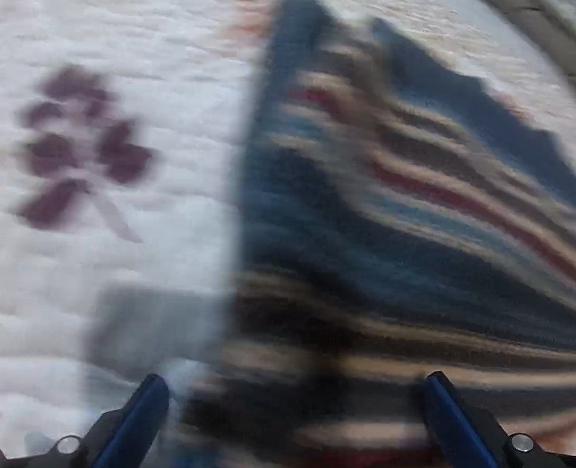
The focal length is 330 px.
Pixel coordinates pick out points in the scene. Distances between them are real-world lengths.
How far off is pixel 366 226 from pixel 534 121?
33.8 cm

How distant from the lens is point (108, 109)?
12.6 centimetres

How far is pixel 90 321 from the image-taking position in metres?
0.096

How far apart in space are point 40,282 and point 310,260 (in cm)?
10.5

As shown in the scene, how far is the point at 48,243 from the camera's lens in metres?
0.098

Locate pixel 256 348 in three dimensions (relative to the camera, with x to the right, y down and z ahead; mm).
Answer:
(-11, 40, 110)

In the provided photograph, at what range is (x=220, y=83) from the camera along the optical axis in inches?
6.05

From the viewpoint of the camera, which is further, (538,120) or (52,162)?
(538,120)

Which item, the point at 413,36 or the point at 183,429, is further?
the point at 413,36

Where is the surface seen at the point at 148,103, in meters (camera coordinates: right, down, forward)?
(-0.065, -0.064, 0.135)

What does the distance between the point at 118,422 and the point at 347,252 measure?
10.6 cm

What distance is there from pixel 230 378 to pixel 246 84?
0.459 ft

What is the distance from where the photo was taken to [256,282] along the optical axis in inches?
4.69

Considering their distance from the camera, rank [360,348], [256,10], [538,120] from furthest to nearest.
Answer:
[538,120]
[256,10]
[360,348]

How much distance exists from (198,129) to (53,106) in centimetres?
7.5

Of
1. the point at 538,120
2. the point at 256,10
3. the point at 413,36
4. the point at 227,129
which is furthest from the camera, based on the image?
the point at 538,120

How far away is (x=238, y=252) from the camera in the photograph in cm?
12.2

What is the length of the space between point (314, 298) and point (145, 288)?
63 millimetres

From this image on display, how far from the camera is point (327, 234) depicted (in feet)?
0.442

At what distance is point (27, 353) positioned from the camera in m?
0.082

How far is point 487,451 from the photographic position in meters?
0.057

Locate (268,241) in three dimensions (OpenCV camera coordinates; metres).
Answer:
(-0.007, 0.003, 0.127)

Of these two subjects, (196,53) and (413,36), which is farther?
(413,36)
